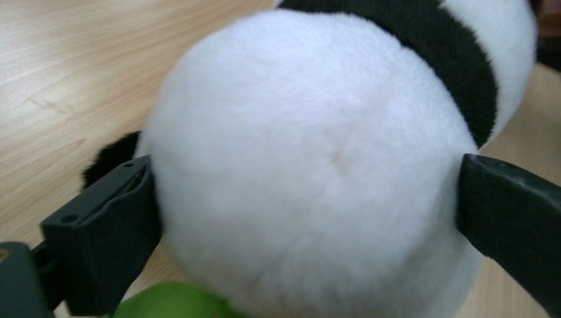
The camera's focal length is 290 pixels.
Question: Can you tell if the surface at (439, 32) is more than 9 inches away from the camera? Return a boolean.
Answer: False

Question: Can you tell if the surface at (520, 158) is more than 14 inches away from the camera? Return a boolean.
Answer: False

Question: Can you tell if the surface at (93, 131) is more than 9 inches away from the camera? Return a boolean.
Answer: False

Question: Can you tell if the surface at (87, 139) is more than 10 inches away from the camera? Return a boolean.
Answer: False

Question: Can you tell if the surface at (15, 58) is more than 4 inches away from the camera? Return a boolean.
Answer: True

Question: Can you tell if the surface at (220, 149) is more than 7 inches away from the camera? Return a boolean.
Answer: False

